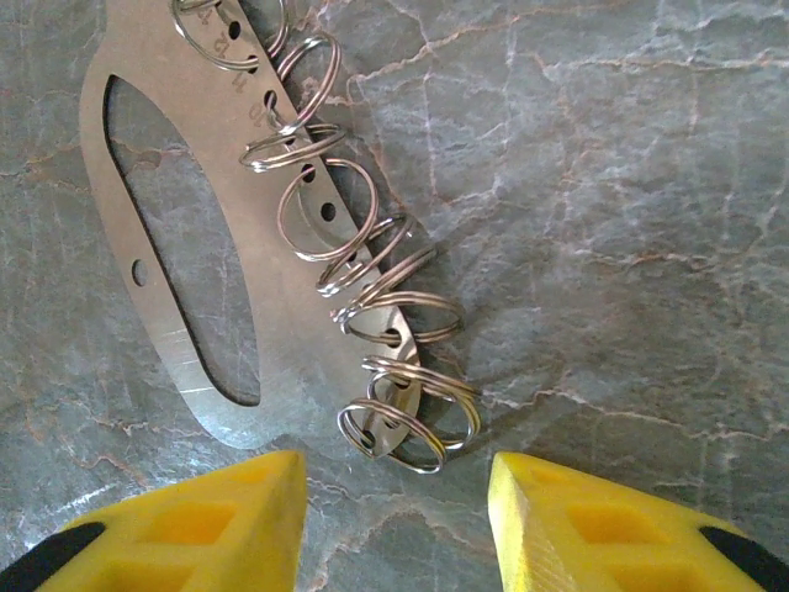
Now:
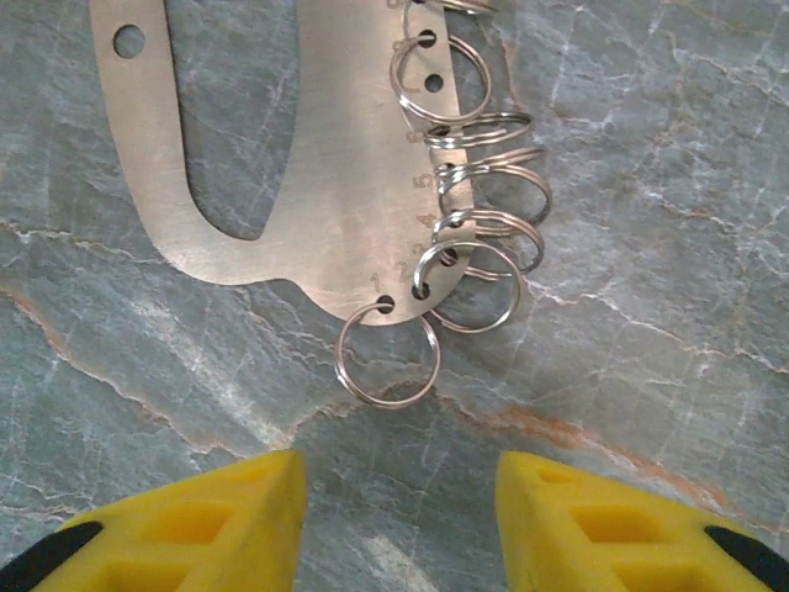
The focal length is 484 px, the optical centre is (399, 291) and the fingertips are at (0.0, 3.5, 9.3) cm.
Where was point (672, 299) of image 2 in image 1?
[650, 374]
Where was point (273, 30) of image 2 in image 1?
[205, 219]
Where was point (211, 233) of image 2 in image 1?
[226, 404]
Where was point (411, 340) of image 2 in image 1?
[388, 472]
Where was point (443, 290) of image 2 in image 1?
[409, 414]
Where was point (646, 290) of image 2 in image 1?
[612, 371]
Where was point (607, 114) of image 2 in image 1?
[493, 177]
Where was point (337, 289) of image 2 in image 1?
[324, 434]
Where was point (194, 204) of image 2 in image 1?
[210, 381]
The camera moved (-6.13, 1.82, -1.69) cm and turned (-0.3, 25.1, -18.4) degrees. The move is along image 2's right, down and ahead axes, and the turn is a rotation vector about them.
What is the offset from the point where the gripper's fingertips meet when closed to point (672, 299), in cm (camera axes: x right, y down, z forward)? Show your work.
In image 1: (650, 374)
Lens distortion: small
Corrected for the turn = (650, 374) rotated by (0.3, -25.1, 18.4) degrees = (388, 399)
Disparity in x = 388 - 672 = -284 px
Pixels from centre = 388 - 399 = -11 px
Depth = (focal length * move right - pixels from centre * move ahead) / disparity = (484 * (-6.13) - (-11) * (-1.69)) / (-284) = (-2966.92 - 18.59) / (-284) = -2985.51 / (-284) = 10.5 cm
Right of the camera = (x - centre x) * depth / focal length = (672 - 399) * 10.5 / 484 = 5.9 cm
Down from the camera = (y - centre y) * depth / focal length = (299 - 291) * 10.5 / 484 = 0.2 cm
From the fingertips = (right, down, depth) - fingertips = (5.9, 0.2, 10.5) - (0.0, 3.5, 9.3) = (5.9, -3.3, 1.2) cm
Between the fingers? no
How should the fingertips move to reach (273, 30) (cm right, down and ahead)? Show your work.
In image 1: (205, 219)
Lens distortion: small
Corrected for the turn = (205, 219) rotated by (0.3, -25.1, 18.4) degrees = (-62, 73)
Disparity in x = -62 - 273 = -335 px
Pixels from centre = -62 - 399 = -461 px
Depth = (focal length * move right - pixels from centre * move ahead) / disparity = (484 * (-6.13) - (-461) * (-1.69)) / (-335) = (-2966.92 - 779.09) / (-335) = -3746.01 / (-335) = 11.2 cm
Right of the camera = (x - centre x) * depth / focal length = (273 - 399) * 11.2 / 484 = -2.9 cm
Down from the camera = (y - centre y) * depth / focal length = (30 - 291) * 11.2 / 484 = -6.0 cm
From the fingertips = (right, down, depth) - fingertips = (-2.9, -6.0, 11.2) - (0.0, 3.5, 9.3) = (-2.9, -9.5, 1.9) cm
Between the fingers? no
